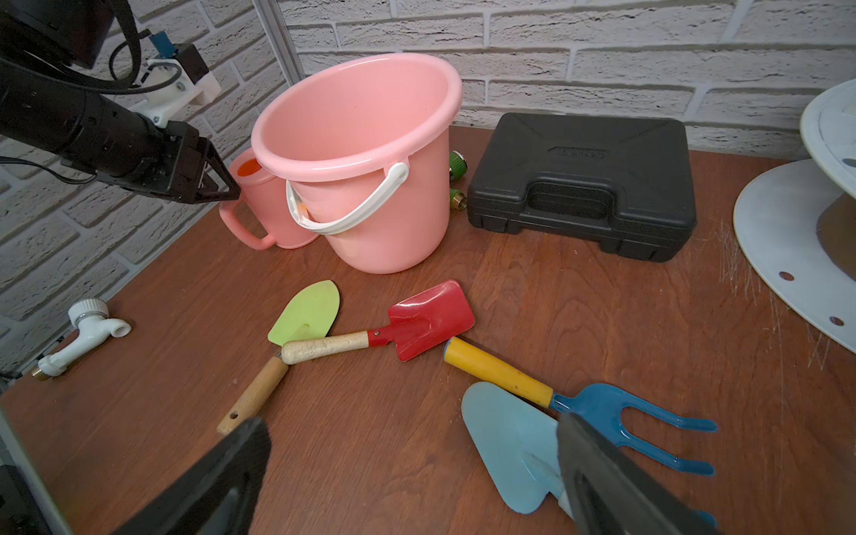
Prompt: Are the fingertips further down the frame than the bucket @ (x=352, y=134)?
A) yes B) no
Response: A

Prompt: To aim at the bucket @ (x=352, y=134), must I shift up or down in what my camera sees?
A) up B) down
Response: A

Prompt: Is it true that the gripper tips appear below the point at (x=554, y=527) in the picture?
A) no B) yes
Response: A

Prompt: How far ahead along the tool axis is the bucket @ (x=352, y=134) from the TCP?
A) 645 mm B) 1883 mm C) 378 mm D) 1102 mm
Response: C

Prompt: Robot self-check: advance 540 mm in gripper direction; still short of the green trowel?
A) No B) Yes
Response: A

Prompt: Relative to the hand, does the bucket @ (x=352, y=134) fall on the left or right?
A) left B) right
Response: A

